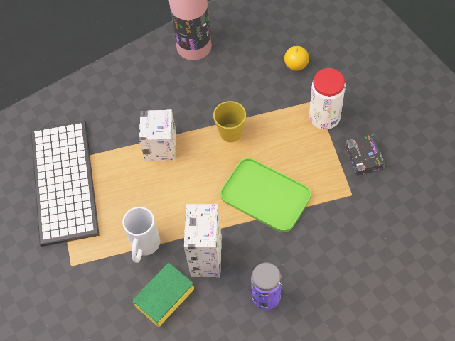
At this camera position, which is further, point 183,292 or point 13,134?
point 13,134

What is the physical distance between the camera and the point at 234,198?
173.2 centimetres

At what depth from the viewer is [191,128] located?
6.008 feet

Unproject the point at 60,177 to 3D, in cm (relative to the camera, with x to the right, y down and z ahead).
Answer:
(-38.0, 1.7, 176.0)

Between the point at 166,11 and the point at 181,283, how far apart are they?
1701 millimetres

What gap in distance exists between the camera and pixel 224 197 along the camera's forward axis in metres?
1.734

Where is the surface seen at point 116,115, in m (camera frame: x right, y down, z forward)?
(-0.268, -0.133, 1.857)

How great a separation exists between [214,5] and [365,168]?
2.011 ft

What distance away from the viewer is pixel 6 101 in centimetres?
289.1

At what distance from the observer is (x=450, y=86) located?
1857mm

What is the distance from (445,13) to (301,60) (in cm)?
137.3

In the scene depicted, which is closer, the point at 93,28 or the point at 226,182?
the point at 226,182

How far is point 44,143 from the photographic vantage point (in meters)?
1.805

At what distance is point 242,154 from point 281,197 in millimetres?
144

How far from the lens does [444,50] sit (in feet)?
9.571

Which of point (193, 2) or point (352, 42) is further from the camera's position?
point (352, 42)

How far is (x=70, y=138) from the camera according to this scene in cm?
181.2
